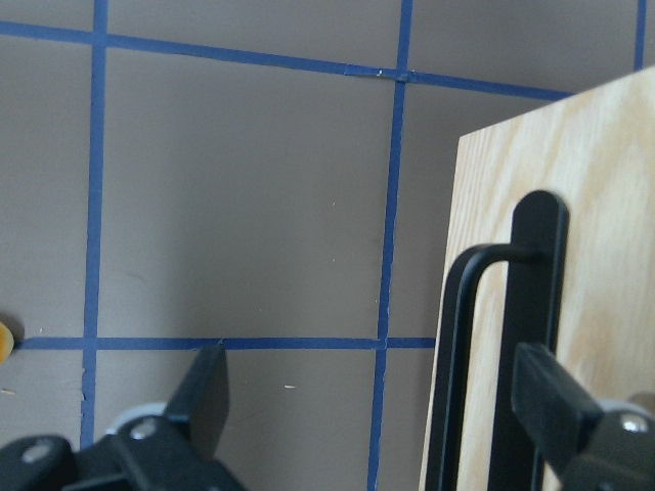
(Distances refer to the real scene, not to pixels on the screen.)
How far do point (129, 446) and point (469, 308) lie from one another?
128mm

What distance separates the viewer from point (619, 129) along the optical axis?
0.653 ft

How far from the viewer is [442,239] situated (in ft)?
1.416

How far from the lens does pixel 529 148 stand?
24.5cm

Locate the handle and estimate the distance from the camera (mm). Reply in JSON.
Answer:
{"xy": [461, 388], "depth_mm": 179}

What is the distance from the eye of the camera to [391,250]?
16.64 inches

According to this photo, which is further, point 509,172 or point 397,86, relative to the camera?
point 397,86

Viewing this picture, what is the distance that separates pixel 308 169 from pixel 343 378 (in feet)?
0.607

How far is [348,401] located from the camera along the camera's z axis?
423mm

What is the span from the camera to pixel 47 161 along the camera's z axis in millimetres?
363

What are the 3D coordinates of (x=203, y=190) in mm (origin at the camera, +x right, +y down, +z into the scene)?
(-107, -43, 388)

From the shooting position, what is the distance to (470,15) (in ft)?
1.394

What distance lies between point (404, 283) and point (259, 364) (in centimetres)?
14.4

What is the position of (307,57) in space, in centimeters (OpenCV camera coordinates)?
(-2.4, -15.5, 39.8)

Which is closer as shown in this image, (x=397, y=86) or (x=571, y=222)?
(x=571, y=222)

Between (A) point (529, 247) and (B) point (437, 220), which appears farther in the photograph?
(B) point (437, 220)

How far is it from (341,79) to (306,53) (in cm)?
3.5

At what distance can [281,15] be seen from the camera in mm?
392
